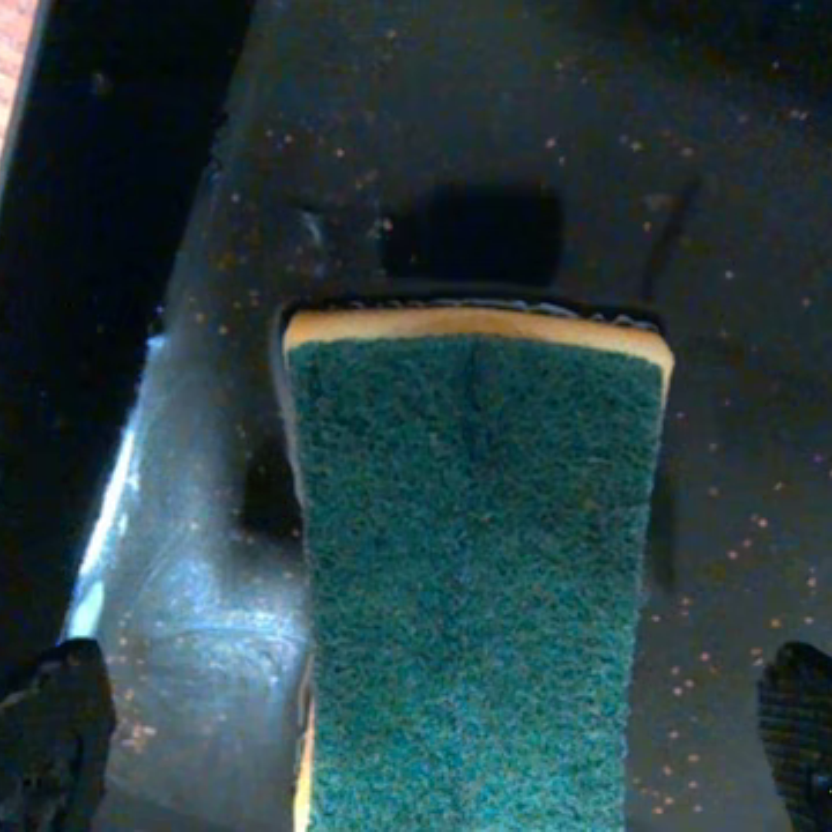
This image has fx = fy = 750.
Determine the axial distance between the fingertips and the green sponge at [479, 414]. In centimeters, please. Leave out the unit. 1.9
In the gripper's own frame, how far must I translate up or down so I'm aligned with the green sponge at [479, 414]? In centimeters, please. up by 2.9
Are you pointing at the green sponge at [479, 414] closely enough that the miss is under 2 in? Yes.
